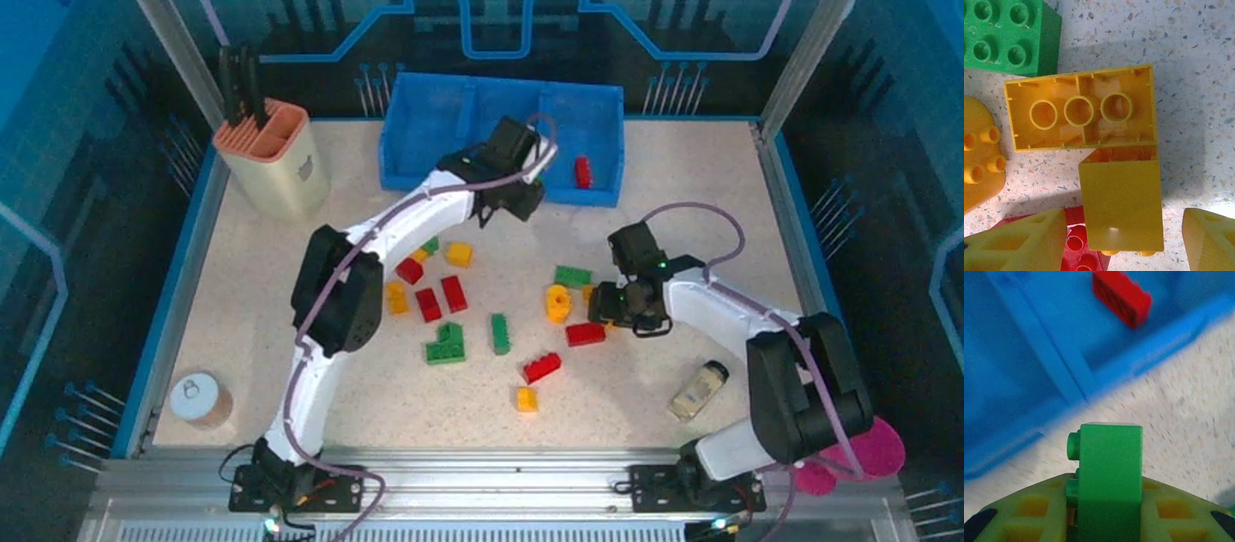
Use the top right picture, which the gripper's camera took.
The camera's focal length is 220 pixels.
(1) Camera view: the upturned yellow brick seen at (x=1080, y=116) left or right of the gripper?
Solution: Pretty sure it's left.
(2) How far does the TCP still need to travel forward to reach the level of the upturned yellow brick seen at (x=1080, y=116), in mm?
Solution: 28mm in the pointing direction.
